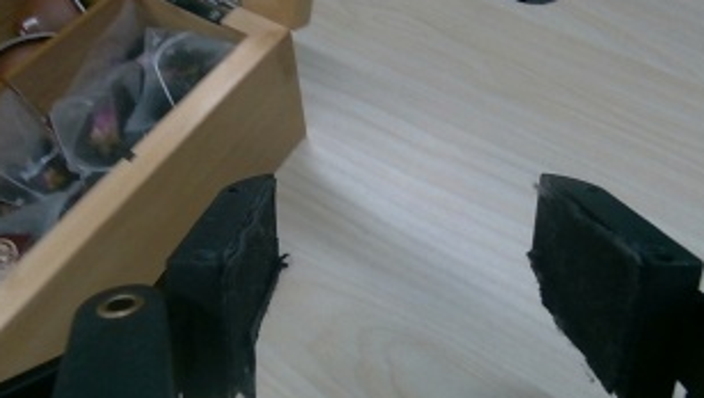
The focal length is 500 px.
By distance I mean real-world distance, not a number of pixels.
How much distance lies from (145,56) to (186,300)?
0.18m

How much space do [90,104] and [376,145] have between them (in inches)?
5.31

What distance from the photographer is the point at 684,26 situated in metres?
0.30

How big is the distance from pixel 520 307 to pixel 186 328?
7.09 inches

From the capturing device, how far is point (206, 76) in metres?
0.19

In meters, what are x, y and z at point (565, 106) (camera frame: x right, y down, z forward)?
(0.120, -0.052, 0.274)

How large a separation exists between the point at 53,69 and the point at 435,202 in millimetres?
179

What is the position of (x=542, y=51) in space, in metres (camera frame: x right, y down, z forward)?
(0.116, -0.089, 0.294)

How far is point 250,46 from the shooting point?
197 mm

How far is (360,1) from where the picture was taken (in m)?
0.32

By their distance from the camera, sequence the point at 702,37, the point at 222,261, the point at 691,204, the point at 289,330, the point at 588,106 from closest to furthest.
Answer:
the point at 222,261
the point at 289,330
the point at 691,204
the point at 588,106
the point at 702,37

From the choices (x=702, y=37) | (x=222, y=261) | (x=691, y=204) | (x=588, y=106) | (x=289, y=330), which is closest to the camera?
(x=222, y=261)

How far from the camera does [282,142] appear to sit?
247 millimetres

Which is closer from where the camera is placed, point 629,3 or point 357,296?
point 357,296

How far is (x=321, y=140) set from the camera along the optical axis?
265 millimetres

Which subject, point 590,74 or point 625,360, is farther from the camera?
point 590,74

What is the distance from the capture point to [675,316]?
0.07 metres

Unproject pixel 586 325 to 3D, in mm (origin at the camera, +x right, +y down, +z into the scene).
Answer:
(38, 21, 81)

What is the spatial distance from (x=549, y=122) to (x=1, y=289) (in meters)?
0.25

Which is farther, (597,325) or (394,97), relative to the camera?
(394,97)

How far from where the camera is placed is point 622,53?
0.962ft

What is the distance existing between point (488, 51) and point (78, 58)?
0.22 m

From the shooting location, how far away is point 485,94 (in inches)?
10.97
